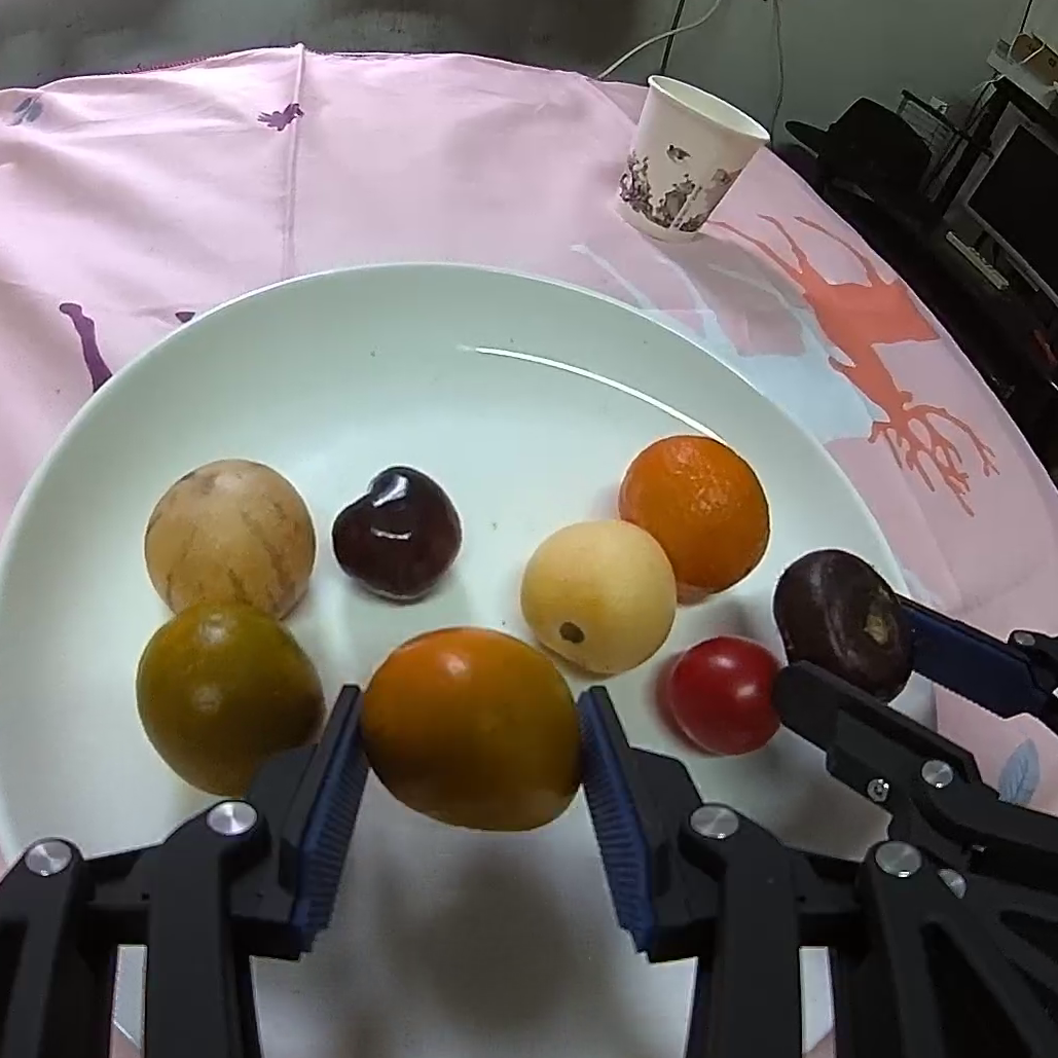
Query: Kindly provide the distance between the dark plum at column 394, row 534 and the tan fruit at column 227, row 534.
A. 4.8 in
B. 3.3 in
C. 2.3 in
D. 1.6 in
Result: D
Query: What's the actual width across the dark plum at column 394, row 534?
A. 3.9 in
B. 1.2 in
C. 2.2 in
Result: B
